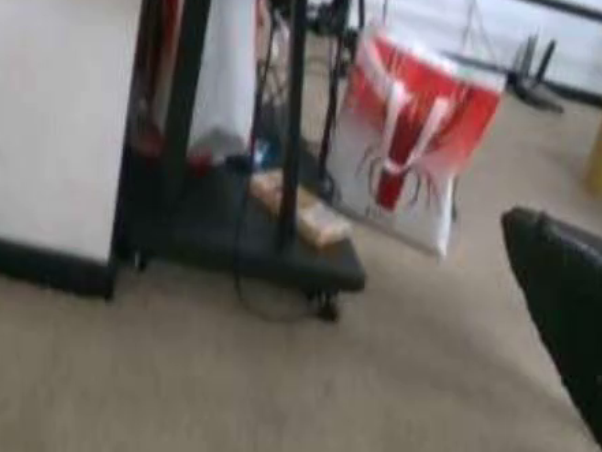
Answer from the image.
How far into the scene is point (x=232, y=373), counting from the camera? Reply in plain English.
The depth is 35.9 inches.
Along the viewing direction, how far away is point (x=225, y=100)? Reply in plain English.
43.3 inches.
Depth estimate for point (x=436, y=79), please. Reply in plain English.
It's about 53.7 inches away.
